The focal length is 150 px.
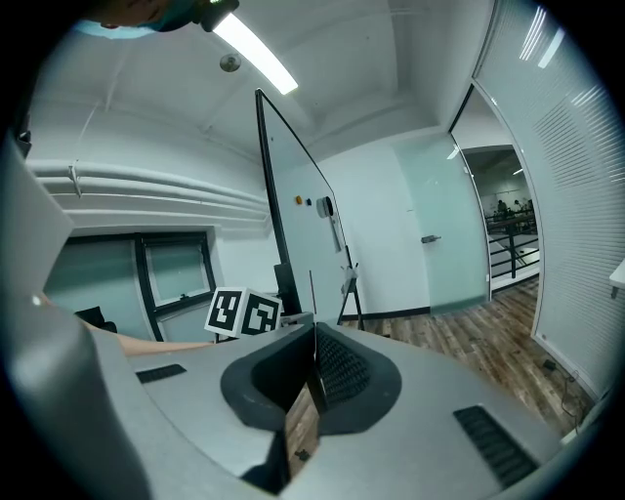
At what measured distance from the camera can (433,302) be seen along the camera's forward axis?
1598 mm

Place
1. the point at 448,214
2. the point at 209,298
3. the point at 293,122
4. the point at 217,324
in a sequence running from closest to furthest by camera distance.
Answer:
the point at 217,324, the point at 448,214, the point at 209,298, the point at 293,122

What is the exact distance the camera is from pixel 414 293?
1.720 meters

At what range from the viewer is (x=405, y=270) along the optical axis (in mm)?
1753

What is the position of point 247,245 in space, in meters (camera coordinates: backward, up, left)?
(-2.253, 0.086, 1.078)

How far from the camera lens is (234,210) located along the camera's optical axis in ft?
6.799

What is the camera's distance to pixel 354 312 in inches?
83.27

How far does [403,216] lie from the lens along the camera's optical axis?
169.9 cm

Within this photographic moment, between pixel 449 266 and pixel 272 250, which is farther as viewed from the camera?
pixel 272 250

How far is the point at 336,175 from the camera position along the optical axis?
2044mm

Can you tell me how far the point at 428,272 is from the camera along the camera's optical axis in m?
1.612

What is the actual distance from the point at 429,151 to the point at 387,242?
4.512 feet

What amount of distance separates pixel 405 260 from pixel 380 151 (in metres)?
1.528

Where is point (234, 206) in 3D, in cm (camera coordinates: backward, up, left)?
(-189.2, 62.9, 112.6)

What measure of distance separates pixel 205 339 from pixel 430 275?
311.9 cm

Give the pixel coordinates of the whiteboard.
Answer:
(303,224)

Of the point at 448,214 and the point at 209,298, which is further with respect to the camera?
the point at 209,298

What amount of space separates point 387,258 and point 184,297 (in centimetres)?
272.1
